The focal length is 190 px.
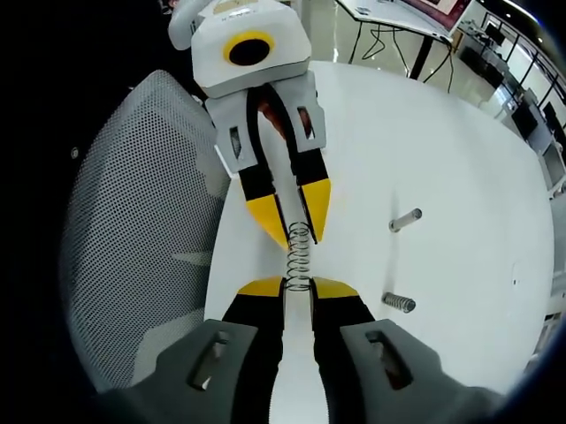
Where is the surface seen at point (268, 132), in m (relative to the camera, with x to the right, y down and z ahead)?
(-0.034, -0.116, 0.283)

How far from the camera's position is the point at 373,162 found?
25.4 centimetres

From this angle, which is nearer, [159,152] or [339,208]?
[159,152]

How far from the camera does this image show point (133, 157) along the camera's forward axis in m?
0.140

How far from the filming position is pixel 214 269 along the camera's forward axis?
20.7 centimetres

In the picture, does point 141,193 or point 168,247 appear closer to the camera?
point 141,193

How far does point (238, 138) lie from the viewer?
0.428 feet

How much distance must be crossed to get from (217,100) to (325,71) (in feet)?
1.139

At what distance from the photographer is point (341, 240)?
8.46 inches

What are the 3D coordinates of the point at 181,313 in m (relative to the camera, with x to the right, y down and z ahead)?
(-0.144, 0.145, 0.189)

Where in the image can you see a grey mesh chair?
[133,220]

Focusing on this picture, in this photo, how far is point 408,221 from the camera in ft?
0.580

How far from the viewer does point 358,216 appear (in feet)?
0.738

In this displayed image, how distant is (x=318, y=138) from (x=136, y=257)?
0.216 metres

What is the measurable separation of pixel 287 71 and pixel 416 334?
31.5 centimetres

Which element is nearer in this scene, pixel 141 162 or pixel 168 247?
pixel 141 162

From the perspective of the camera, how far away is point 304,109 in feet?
0.403

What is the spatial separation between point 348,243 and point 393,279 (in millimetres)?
76
